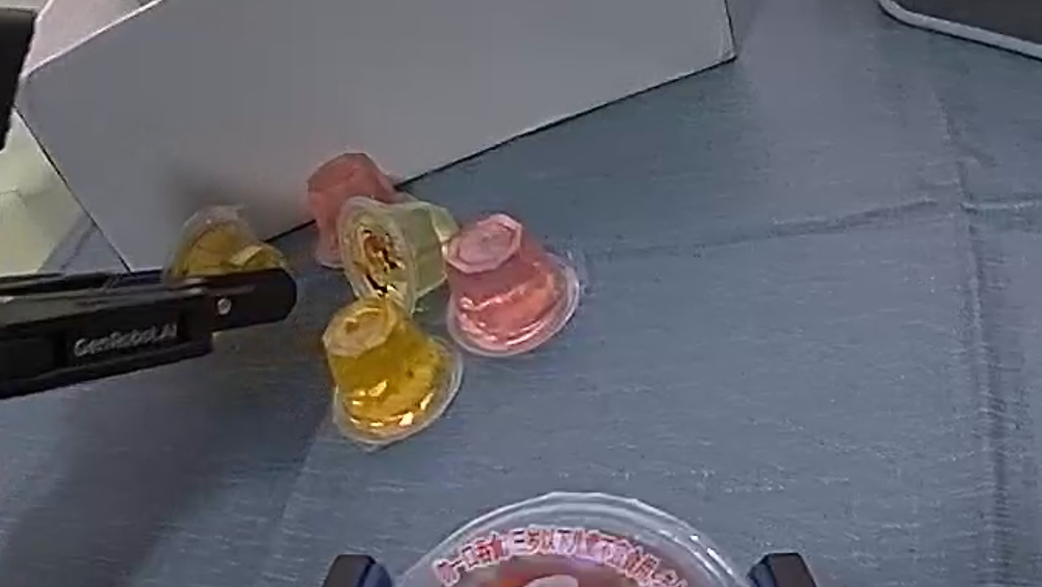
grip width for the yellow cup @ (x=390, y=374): 4.5 cm.
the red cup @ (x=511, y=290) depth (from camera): 30.4 cm.
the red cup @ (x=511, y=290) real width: 4.4 cm.
